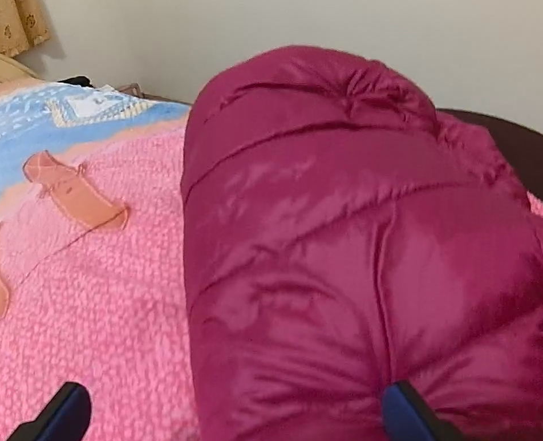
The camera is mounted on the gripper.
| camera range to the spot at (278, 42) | 125 cm. |
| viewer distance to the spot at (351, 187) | 15 cm. |
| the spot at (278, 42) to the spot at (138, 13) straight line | 100 cm. |
